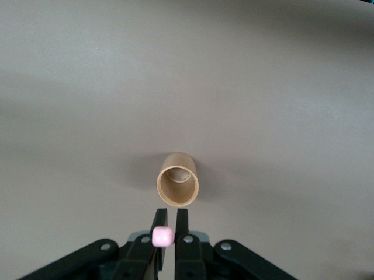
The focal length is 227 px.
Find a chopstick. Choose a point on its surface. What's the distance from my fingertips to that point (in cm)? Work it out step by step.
Where the fingertips would meet: at (174, 223), depth ≈ 16.4 cm
Chopstick: at (163, 236), depth ≈ 11.8 cm
Ahead = object depth − fingertip depth = 11.8 − 16.4 = -4.6 cm
Right of the fingertips ≈ -0.3 cm
Down from the fingertips ≈ -0.9 cm
Straight-line distance = √(ahead² + right² + down²) = √((-4.6)² + (-0.3)² + (-0.9)²) = 4.7 cm
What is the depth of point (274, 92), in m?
0.51
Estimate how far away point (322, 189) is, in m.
0.55
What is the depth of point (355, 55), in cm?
50.0
